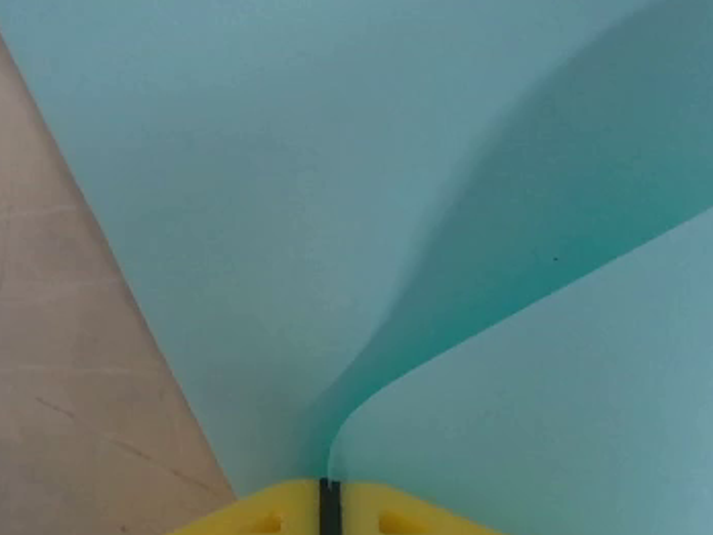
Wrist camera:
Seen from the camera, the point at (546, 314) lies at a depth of 9.9 cm.
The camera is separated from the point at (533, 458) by 9.9 cm.
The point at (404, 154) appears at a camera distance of 9.7 cm.
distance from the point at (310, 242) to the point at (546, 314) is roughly 3.0 cm
